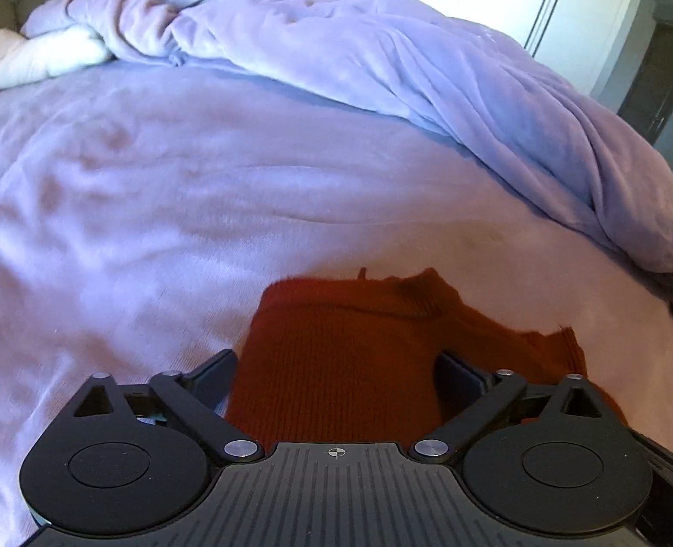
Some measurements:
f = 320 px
### What's the camera depth reading for the point at x=444, y=262? Round it. Spell it out.
twenty-three centimetres

### What's the camera depth reading for the point at x=267, y=161? Round it. Spell it out.
twenty-six centimetres

### What's the camera depth reading for the point at x=489, y=85? Round it. Spell it out.
thirty-two centimetres

### What's the camera depth reading for the point at x=593, y=181? Round it. Spell it out.
twenty-eight centimetres

### What's the camera depth reading for the point at x=365, y=230? Round it. Spell it out.
twenty-three centimetres

### What's the camera depth reading for the point at x=284, y=88? Round it. Spell it out.
thirty-nine centimetres

### how far is it the point at x=177, y=224 to the point at x=489, y=85
Round it. Spell it out.
thirty-eight centimetres

